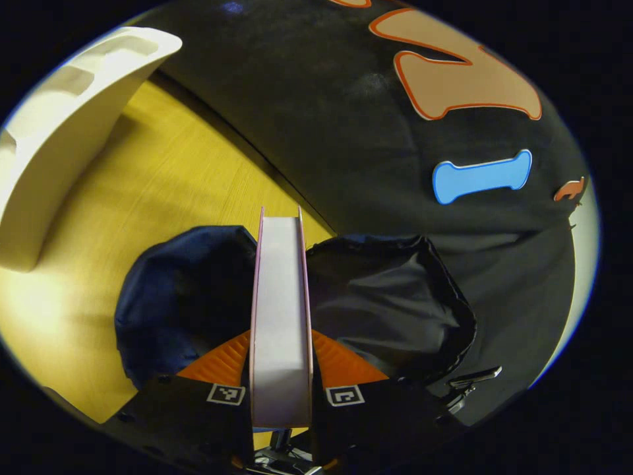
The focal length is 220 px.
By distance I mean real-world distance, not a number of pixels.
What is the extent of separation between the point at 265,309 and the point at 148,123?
1.063 feet

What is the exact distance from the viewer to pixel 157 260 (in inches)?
6.62

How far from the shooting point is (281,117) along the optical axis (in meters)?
0.276

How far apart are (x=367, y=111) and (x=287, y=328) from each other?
1.039 ft

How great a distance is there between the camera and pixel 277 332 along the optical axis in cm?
11.2

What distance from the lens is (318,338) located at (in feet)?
0.426

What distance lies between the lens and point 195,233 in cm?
19.2

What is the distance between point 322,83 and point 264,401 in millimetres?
360

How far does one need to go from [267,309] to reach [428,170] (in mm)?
393

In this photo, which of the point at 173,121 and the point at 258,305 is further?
the point at 173,121

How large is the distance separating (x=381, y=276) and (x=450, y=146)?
0.296 meters

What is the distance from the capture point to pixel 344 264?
21.0 cm

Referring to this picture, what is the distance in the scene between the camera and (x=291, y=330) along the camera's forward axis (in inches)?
4.51

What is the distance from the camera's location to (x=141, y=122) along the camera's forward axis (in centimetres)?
17.7

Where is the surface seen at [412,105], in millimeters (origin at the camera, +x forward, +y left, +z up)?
(225, -148, 212)

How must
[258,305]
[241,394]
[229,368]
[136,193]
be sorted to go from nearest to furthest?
[241,394] → [229,368] → [258,305] → [136,193]

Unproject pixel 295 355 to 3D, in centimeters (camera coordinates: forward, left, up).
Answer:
(10.3, 0.9, -7.7)

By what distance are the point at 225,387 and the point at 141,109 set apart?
37.9 cm

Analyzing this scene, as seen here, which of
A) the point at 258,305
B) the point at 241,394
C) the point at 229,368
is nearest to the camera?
the point at 241,394

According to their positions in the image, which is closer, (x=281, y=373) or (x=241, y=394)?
(x=241, y=394)

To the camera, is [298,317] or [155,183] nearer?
[298,317]

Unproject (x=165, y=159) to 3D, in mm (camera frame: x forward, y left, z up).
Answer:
(221, 205, 129)

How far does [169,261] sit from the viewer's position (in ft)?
0.591
